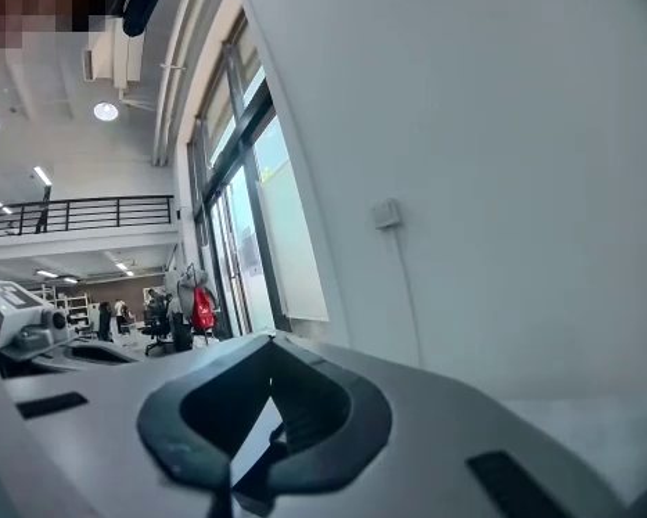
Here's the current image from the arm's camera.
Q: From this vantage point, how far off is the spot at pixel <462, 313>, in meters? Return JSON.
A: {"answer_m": 0.573}
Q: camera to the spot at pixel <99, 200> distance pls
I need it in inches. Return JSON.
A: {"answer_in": 111.2}
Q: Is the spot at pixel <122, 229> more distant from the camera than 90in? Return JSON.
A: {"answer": true}
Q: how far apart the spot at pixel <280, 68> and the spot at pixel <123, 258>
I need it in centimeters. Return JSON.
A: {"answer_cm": 552.5}
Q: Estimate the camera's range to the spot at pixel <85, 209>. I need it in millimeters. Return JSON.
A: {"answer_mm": 2612}
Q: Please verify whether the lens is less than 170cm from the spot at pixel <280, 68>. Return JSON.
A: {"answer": true}
